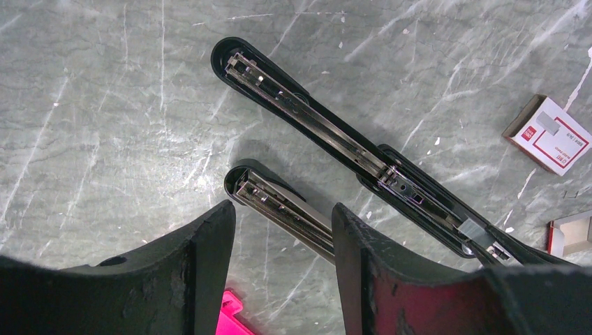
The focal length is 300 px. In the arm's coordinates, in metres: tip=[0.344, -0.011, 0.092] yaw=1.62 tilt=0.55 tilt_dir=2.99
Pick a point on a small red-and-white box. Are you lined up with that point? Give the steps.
Small red-and-white box: at (543, 132)
Where the gripper would land: (274, 153)
Error right in the image ≈ 0.214 m
Error up in the image ≈ 0.016 m
Image right, in the arm's axes = (cos(yaw), sin(yaw)) = (cos(1.62), sin(1.62)) = (-0.049, 0.999)
Image up, in the arm's axes = (-sin(yaw), cos(yaw)) = (-0.999, -0.049)
Move = error right × image right + error up × image up = 0.214 × (-0.049, 0.999) + 0.016 × (-0.999, -0.049) = (-0.026, 0.213) m
Target = tip + move = (0.344, -0.011) + (-0.026, 0.213) = (0.318, 0.202) m
Distance to move = √((-0.026)² + 0.213²) = 0.215 m
Lined up (within 0.02 m)? 0.215 ≥ 0.02, so no
